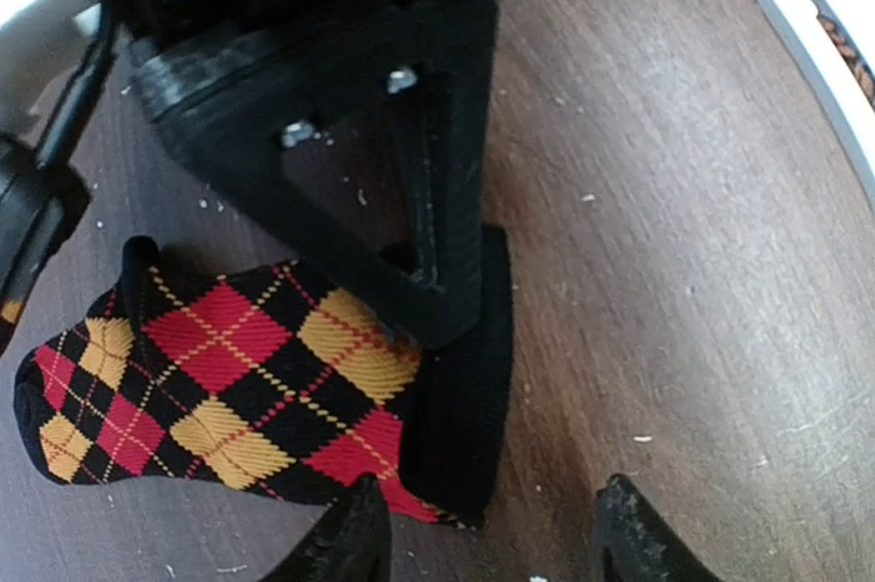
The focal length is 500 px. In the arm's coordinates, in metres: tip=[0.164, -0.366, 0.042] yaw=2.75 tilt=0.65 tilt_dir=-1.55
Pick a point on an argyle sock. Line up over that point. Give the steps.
Argyle sock: at (257, 381)
Where the gripper would land: (527, 460)
Error right in the image ≈ -0.085 m
Error up in the image ≈ 0.016 m
Image right, in the arm's axes = (cos(yaw), sin(yaw)) = (cos(2.75), sin(2.75)) = (-0.924, 0.382)
Image up, in the arm's axes = (-sin(yaw), cos(yaw)) = (-0.382, -0.924)
Move = error right × image right + error up × image up = -0.085 × (-0.924, 0.382) + 0.016 × (-0.382, -0.924) = (0.072, -0.047) m
New position = tip + move = (0.164, -0.366) + (0.072, -0.047) = (0.236, -0.413) m
Length of the move = √(0.072² + (-0.047)²) = 0.086 m
Lined up before moving (within 0.02 m)? 0.086 ≥ 0.02, so no
